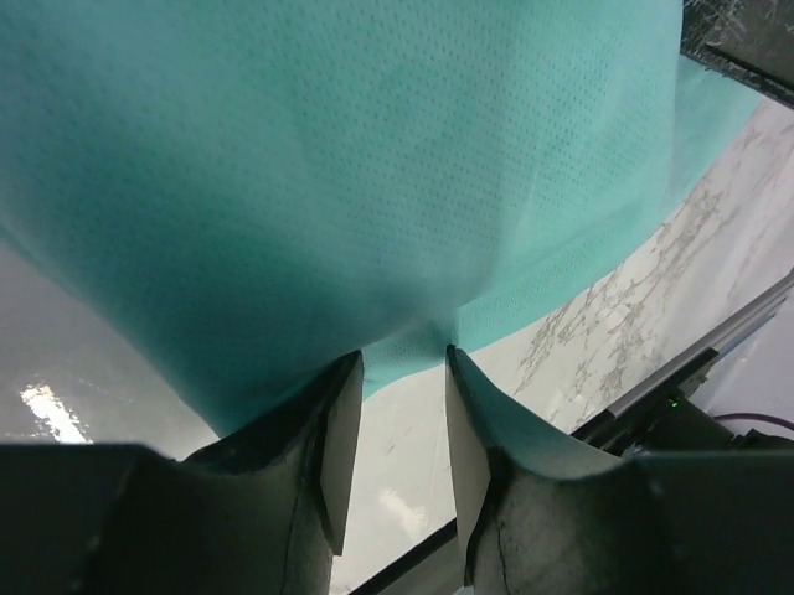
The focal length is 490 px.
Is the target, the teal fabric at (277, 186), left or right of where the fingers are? Left, I think.
